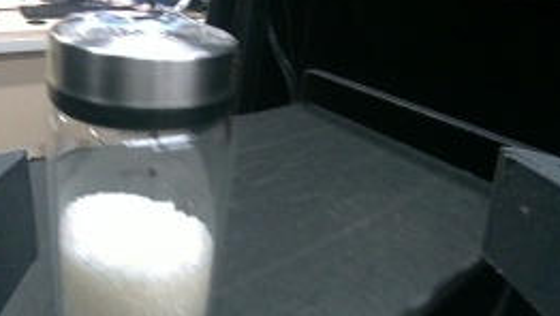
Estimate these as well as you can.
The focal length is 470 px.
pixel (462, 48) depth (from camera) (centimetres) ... 111.3
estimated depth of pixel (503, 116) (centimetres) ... 108.3
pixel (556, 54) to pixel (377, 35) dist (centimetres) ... 41.4
